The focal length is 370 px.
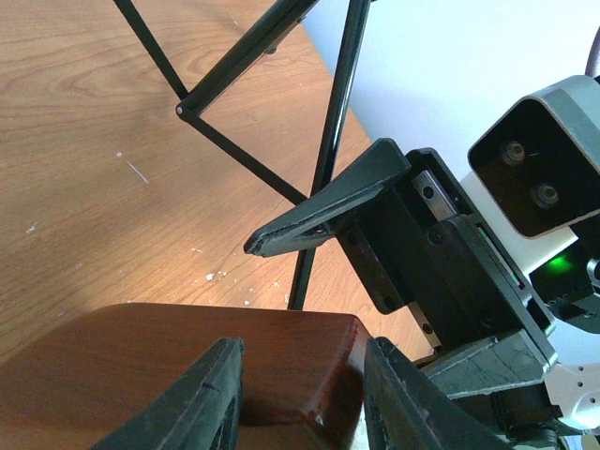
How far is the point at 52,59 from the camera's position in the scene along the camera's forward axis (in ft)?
0.923

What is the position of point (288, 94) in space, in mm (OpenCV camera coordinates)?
(-13, -192, 533)

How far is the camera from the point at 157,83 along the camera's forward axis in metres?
0.353

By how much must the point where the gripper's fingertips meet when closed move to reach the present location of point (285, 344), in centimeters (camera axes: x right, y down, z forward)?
(-0.5, 0.0, 1.3)

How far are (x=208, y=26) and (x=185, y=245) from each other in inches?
11.65

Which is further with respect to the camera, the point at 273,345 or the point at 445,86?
the point at 445,86

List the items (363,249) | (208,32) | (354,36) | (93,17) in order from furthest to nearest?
(208,32)
(93,17)
(354,36)
(363,249)

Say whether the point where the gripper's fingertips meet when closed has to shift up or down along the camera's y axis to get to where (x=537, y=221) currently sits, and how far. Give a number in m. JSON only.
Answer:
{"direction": "up", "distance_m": 0.036}

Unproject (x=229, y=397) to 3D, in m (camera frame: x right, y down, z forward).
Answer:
(-0.015, 0.039, 0.083)

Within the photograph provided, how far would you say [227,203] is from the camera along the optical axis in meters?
0.363

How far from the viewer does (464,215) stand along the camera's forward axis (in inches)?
6.39

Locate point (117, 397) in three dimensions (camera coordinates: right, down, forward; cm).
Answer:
(-5.7, 5.5, 11.6)

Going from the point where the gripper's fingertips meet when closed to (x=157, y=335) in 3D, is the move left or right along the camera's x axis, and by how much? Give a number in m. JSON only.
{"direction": "left", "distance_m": 0.058}

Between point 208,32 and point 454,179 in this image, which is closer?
point 454,179

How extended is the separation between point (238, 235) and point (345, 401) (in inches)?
11.06

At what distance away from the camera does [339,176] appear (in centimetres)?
15.5

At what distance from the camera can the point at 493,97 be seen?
0.620 m

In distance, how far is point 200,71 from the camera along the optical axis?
0.406m

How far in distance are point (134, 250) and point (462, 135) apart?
1.985 ft

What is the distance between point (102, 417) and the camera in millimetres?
108

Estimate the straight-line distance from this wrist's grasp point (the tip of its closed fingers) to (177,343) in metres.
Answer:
0.062

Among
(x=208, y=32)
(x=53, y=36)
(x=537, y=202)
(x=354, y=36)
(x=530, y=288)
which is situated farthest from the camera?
(x=208, y=32)

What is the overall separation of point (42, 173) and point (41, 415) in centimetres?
17.9

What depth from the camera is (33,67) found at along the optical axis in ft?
0.878

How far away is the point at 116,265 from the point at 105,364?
0.438 ft

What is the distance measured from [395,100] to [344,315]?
2.172ft
